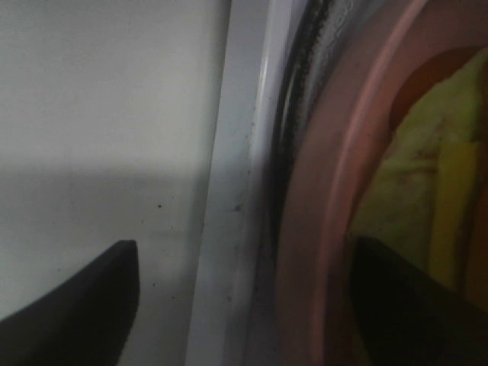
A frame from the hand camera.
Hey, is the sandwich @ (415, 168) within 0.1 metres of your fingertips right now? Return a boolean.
true
